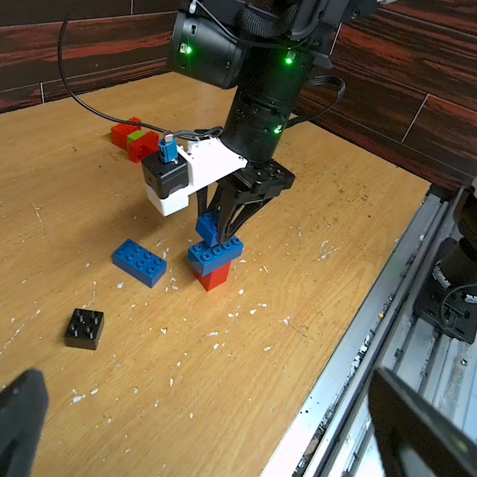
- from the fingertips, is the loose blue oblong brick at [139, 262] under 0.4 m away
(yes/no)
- Yes
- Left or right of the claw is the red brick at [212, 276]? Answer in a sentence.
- Pretty sure it's right.
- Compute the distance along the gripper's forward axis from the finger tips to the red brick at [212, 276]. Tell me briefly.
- The red brick at [212, 276]: 0.258 m.
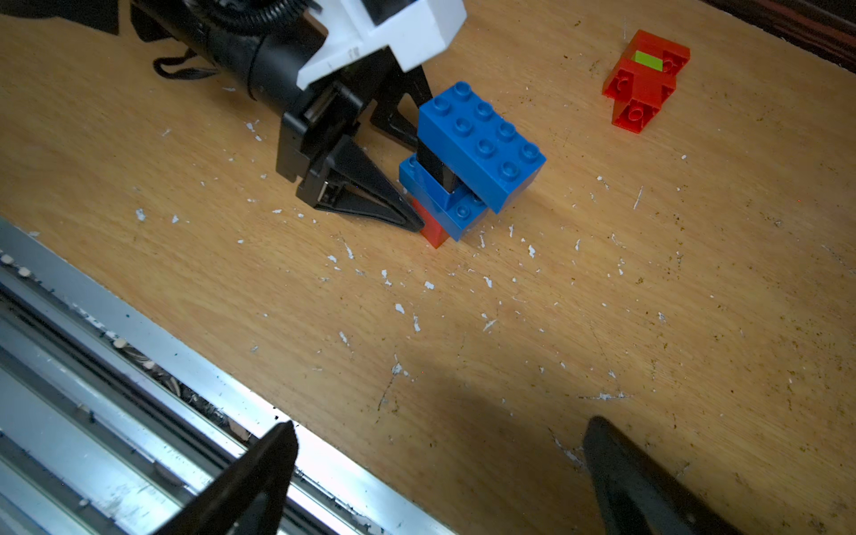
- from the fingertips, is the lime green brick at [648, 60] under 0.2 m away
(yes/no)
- No
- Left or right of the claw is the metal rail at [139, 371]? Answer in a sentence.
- Pretty sure it's left.
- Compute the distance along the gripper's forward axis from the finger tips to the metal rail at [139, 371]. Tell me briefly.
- The metal rail at [139, 371]: 0.096 m.
